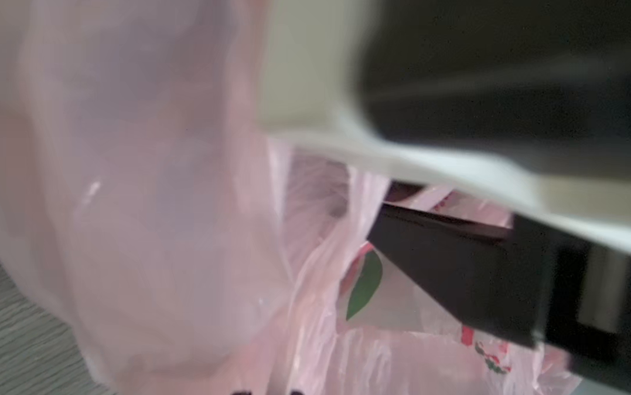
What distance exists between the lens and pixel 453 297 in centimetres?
11.5

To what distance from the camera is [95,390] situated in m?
0.170

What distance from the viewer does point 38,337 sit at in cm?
15.5

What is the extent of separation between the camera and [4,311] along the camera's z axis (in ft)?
0.480
